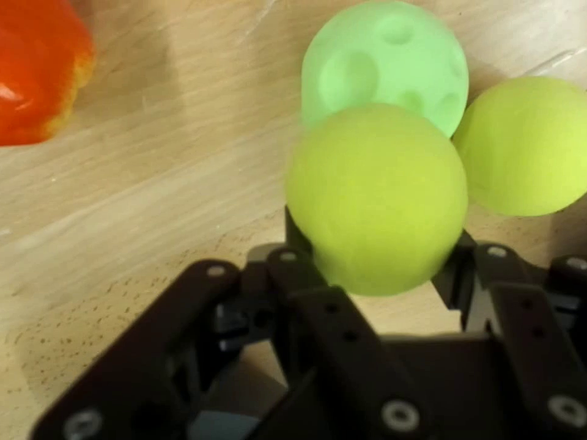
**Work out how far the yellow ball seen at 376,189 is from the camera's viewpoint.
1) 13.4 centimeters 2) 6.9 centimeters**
1) 13.4 centimeters

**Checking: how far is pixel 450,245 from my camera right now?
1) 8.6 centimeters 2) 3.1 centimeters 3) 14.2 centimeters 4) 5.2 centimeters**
3) 14.2 centimeters

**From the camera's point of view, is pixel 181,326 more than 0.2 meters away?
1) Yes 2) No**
2) No

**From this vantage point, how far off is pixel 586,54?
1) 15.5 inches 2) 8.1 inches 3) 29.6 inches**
2) 8.1 inches

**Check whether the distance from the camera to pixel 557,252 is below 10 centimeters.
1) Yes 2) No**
2) No

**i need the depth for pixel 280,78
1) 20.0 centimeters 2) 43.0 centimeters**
1) 20.0 centimeters

